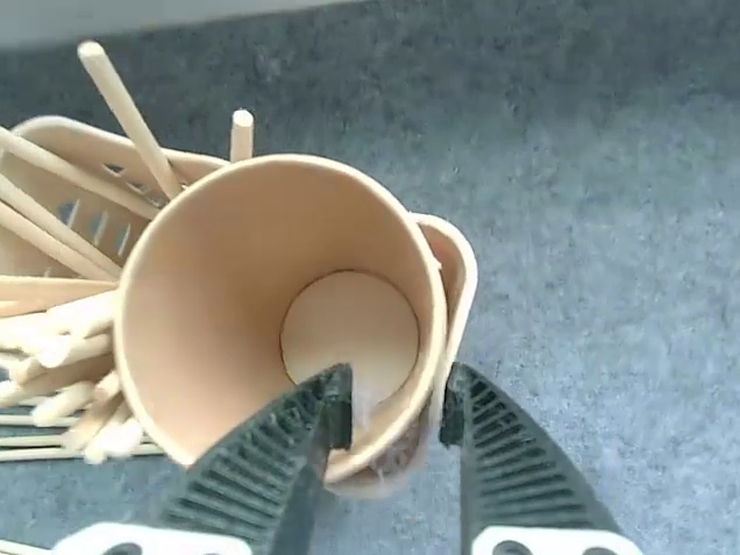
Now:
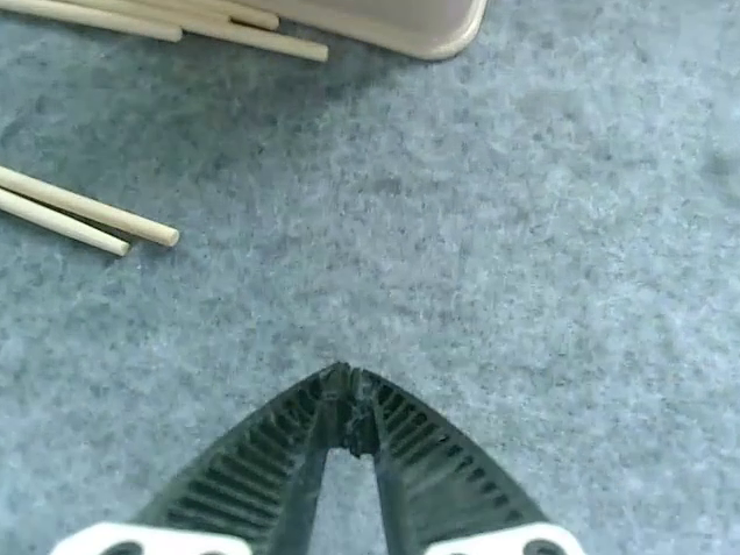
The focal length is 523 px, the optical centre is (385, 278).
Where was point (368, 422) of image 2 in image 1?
on the gripper
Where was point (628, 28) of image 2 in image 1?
[520, 370]
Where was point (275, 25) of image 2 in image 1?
hidden
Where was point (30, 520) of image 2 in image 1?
out of view
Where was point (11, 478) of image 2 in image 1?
out of view
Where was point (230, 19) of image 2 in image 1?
hidden
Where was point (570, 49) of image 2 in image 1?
hidden
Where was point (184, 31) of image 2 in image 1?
hidden
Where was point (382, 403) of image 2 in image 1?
on the gripper
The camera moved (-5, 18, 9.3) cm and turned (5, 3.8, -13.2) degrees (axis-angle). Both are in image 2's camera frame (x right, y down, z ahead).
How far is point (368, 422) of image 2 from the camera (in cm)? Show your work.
In image 1: it moves with the camera, so can't triangulate
Depth by eye ≈ 11.4 cm
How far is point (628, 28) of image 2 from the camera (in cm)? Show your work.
In image 1: (520, 370)
Lens distortion: small
Without the rotation = (520, 370) rotated by (-5, -3.8, 13.2) degrees = (456, 441)
Parallax in y = 441 - 28 = 413 px
Pixels from centre = 441 - 278 = 163 px
Depth = (focal length * move down - pixels from centre * move ahead) / parallax = (523 * 18 - 163 * 9.3) / 413 = (9414 - 1515.9) / 413 = 7898.1 / 413 = 19.1 cm
